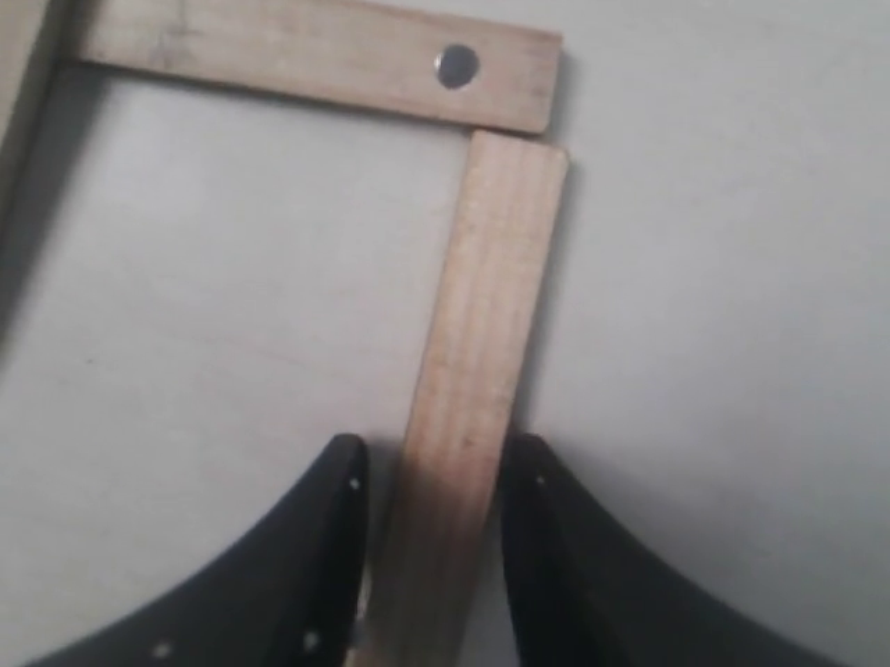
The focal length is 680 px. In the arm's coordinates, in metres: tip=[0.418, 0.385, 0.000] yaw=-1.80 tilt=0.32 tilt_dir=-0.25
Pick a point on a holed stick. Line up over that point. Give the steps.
Holed stick: at (321, 63)
Where the gripper would land: (440, 487)
Error right in the image: about -0.021 m
Error up in the image: about 0.073 m
Image right, in the arm's axes = (cos(yaw), sin(yaw)) = (cos(-1.80), sin(-1.80)) = (-0.227, -0.974)
Image up, in the arm's axes = (-sin(yaw), cos(yaw)) = (0.974, -0.227)
Move = error right * image right + error up * image up = -0.021 * (-0.227, -0.974) + 0.073 * (0.974, -0.227) = (0.076, 0.004) m
New position = tip + move = (0.418, 0.385) + (0.076, 0.004) = (0.494, 0.389) m
Length of the move = sqrt(0.076^2 + 0.004^2) = 0.076 m
Lined up before moving (within 0.02 m)? 0.076 >= 0.02, so no
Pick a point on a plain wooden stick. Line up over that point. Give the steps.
Plain wooden stick: at (480, 320)
Where the gripper would land: (440, 487)
Error right in the image: about 0.006 m
Error up in the image: about 0.030 m
Image right, in the arm's axes = (cos(yaw), sin(yaw)) = (cos(-1.80), sin(-1.80)) = (-0.227, -0.974)
Image up, in the arm's axes = (-sin(yaw), cos(yaw)) = (0.974, -0.227)
Move = error right * image right + error up * image up = 0.006 * (-0.227, -0.974) + 0.030 * (0.974, -0.227) = (0.028, -0.013) m
New position = tip + move = (0.418, 0.385) + (0.028, -0.013) = (0.446, 0.372) m
Length of the move = sqrt(0.028^2 + (-0.013)^2) = 0.031 m
Lined up before moving (within 0.02 m)? 0.031 >= 0.02, so no
